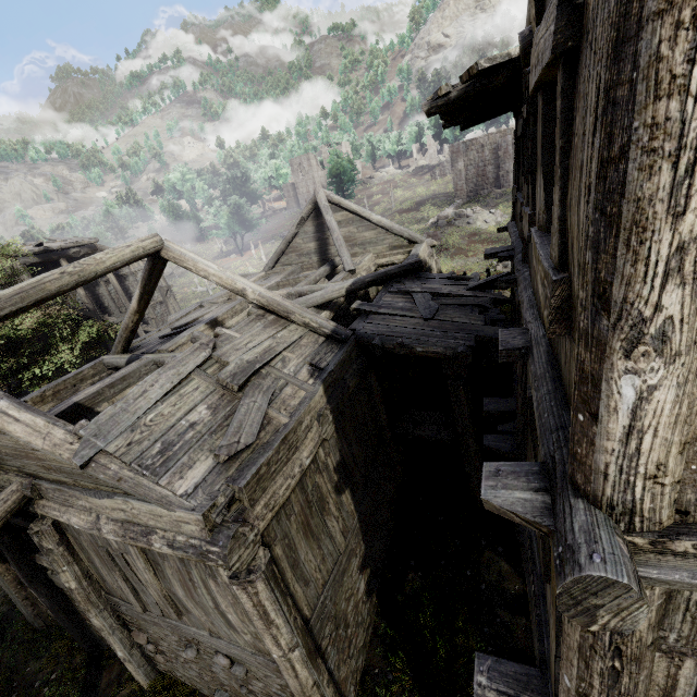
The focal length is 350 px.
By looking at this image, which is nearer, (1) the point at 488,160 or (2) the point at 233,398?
(2) the point at 233,398

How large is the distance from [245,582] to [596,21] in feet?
18.2

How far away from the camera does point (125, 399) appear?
525cm

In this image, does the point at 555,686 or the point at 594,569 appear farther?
the point at 555,686

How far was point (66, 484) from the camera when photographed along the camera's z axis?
5652mm

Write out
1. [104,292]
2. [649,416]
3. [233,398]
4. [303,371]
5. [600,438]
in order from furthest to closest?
[104,292] > [303,371] > [233,398] > [600,438] > [649,416]

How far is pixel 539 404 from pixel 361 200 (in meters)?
74.3

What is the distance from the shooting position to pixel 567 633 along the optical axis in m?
2.00

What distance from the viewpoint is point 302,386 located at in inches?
257

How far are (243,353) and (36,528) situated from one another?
4.85m

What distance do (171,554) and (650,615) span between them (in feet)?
17.0

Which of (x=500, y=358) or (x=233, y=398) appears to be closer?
(x=500, y=358)

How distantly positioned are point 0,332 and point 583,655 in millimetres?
20036

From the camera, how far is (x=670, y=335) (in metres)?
1.14

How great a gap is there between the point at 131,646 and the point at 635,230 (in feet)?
35.7

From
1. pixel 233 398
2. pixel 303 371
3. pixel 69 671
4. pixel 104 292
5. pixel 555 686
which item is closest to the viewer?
pixel 555 686

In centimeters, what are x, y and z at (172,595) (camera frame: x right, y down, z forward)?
(-282, 396, 559)

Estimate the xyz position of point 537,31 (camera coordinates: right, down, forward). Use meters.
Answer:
(0.97, -1.63, 1.79)

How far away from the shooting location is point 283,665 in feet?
16.0

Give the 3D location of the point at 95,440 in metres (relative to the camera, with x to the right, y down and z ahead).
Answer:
(-3.44, 1.25, 4.73)

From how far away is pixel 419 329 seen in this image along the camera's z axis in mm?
8148

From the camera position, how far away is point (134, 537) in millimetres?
4934

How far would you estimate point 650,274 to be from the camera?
43.4 inches
